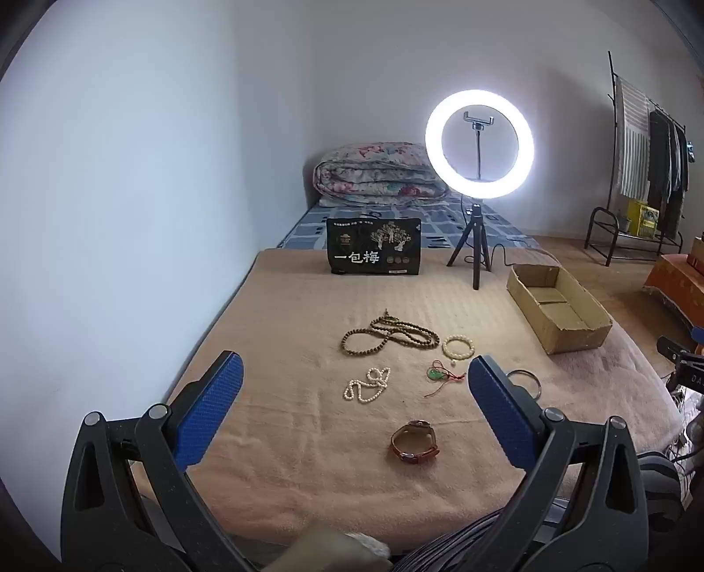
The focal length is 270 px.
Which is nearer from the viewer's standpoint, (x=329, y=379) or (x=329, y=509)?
(x=329, y=509)

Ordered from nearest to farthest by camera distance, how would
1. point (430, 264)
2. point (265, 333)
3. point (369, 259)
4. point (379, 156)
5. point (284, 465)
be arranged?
point (284, 465) → point (265, 333) → point (369, 259) → point (430, 264) → point (379, 156)

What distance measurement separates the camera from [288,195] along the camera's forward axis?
3.504ft

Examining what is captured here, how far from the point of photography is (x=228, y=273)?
622 millimetres

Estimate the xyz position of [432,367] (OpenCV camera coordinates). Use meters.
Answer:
(0.131, 0.147, 0.415)

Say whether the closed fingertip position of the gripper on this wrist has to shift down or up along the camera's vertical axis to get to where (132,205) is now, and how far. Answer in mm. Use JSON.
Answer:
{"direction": "up", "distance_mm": 144}

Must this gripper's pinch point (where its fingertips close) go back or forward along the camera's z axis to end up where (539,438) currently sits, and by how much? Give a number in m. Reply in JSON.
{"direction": "back", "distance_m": 0.076}

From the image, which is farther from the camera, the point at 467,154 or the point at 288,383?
the point at 467,154

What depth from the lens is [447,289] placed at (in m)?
0.624

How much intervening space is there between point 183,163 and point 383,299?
1.675ft

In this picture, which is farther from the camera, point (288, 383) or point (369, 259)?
point (369, 259)

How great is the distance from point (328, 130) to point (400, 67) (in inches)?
26.48

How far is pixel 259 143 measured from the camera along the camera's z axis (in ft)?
2.467

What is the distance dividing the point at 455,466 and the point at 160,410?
1.096ft

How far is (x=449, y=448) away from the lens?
284 mm

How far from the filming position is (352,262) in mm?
695

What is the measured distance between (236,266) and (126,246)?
0.374 meters

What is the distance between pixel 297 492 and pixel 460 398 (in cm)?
26.2

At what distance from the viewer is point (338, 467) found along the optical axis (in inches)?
10.81

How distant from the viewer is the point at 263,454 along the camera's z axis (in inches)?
11.33

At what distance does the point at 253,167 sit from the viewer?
2.385ft

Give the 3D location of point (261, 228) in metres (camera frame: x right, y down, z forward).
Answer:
(-0.292, -0.158, 0.820)

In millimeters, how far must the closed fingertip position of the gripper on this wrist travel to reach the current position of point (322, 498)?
248

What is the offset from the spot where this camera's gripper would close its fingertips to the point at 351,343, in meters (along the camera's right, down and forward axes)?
(-0.003, 0.083, 0.348)

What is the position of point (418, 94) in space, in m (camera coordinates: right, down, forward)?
(0.426, -1.201, 1.448)

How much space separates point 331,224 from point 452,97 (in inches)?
16.72

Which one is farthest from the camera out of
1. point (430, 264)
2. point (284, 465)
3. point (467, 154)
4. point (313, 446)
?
point (467, 154)
